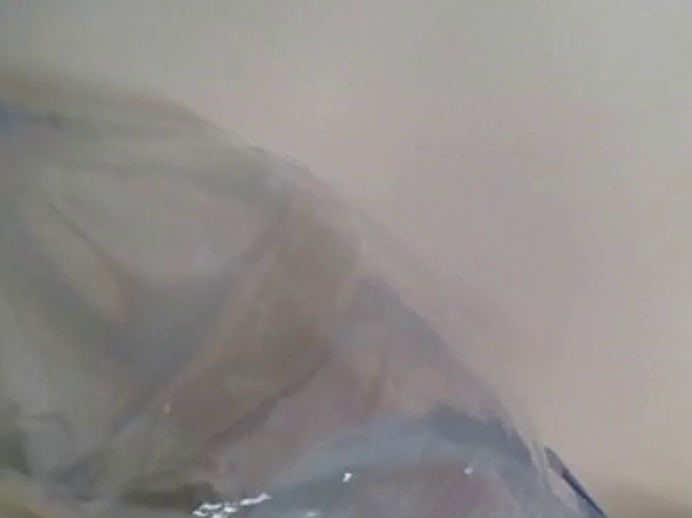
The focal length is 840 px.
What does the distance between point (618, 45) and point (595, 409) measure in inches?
3.46

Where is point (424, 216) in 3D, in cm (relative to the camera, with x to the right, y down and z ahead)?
(1.0, -0.5, 11.0)

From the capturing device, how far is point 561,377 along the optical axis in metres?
0.148

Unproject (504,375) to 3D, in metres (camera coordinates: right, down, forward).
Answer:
(0.028, 0.021, 0.145)

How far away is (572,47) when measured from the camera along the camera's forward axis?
9.1 cm

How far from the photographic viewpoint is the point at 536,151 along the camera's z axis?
0.337ft

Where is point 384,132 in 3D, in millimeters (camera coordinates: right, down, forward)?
(4, -14, 97)

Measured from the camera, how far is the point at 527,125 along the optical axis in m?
0.099

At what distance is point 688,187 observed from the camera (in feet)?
0.366

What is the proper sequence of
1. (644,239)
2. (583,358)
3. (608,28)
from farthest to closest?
1. (583,358)
2. (644,239)
3. (608,28)

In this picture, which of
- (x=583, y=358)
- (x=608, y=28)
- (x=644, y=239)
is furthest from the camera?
(x=583, y=358)

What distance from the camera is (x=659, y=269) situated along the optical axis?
12.6 cm

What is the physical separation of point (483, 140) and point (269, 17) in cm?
3.0

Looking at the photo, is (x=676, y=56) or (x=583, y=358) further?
(x=583, y=358)

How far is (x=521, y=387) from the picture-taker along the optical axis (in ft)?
0.489

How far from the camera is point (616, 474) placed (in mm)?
186

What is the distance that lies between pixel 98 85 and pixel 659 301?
9.1 cm

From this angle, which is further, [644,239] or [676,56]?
[644,239]

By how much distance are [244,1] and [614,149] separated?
0.050 meters

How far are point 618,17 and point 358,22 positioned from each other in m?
0.028

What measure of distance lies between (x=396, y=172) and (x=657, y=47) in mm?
33

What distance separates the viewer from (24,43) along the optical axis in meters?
0.083
